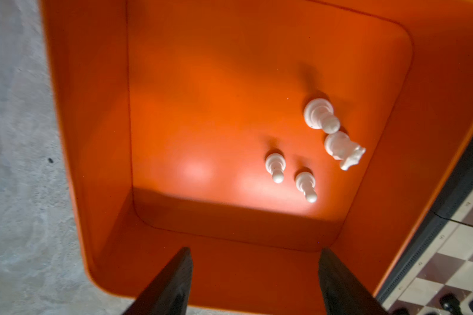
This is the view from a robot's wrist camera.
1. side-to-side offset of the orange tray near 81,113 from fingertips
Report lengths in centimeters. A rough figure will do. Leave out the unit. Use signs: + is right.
-8
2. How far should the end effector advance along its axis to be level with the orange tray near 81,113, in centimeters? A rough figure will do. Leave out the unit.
3
